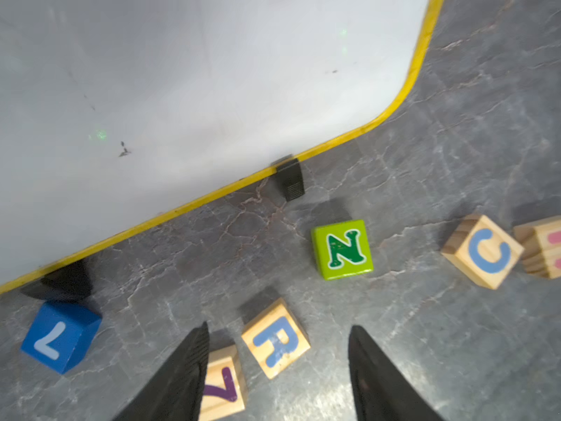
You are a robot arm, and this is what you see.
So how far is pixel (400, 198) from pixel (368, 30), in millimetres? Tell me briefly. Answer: Roughly 96 millimetres.
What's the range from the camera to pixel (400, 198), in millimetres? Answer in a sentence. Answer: I'd estimate 157 millimetres.
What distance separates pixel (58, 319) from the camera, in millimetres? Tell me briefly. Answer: Depth: 133 millimetres.
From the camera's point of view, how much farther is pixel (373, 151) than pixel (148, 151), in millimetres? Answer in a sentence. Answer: Pixel (373, 151) is 58 millimetres farther back.
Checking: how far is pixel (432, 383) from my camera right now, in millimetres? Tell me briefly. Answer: Roughly 150 millimetres from the viewpoint.
